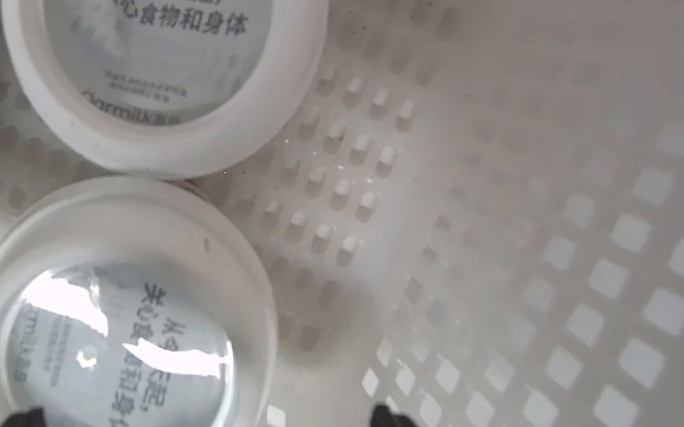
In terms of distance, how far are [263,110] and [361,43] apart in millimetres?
86

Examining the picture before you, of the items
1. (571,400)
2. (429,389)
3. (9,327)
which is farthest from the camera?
(429,389)

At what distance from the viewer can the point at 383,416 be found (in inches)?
3.85

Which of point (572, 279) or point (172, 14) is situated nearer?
point (172, 14)

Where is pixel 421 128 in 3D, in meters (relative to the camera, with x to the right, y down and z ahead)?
(0.025, -0.028, 0.205)

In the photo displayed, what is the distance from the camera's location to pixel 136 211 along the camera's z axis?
11.5cm

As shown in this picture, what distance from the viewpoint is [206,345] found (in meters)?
0.120

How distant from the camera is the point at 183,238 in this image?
11.7cm

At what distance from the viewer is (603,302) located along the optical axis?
14.2 cm

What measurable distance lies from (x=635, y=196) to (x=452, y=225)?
0.192 ft

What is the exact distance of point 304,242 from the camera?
8.16 inches

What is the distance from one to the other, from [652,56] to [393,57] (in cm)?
7.5

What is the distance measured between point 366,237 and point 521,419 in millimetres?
75

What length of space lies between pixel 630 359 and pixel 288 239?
0.104 meters

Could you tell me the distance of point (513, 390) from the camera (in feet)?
0.510

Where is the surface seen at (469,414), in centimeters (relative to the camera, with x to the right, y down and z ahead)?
(2.9, 4.5, 16.4)

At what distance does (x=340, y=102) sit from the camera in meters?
0.199

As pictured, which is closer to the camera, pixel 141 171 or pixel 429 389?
pixel 141 171

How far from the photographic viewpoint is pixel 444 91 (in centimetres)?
20.3

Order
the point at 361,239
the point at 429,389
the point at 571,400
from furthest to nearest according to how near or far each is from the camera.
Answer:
the point at 361,239, the point at 429,389, the point at 571,400

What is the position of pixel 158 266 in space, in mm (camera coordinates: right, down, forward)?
(-37, 10, 113)

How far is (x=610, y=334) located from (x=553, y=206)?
3.2 centimetres

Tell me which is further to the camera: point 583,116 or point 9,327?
point 583,116
